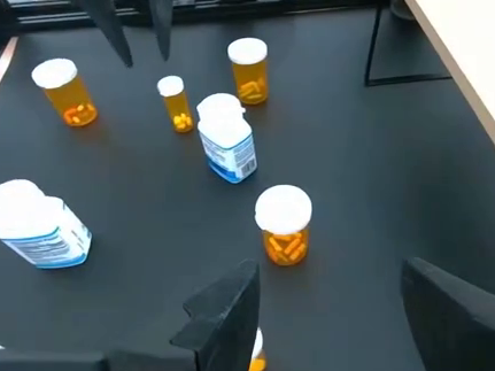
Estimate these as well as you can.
Operator: Would pushing the white cap at 284,208 away from the tiny translucent orange pill bottle at 56,78 send it rightward in this image?
Robot: yes
Operator: Which edge of the white-capped medicine bottle at 38,227, right or left as the camera sees it, should a person grab to hold it at the end nearest the gripper?
Robot: right
Operator: If a text caption were centered exactly between the white cap at 284,208 and the white-capped medicine bottle at 38,227, on which side of the caption would the white-capped medicine bottle at 38,227 be: left or right?
Robot: left
Operator: Scanning sideways across the image, starting from which edge, left or right, would the tiny translucent orange pill bottle at 56,78 turn up sooner?
Robot: left
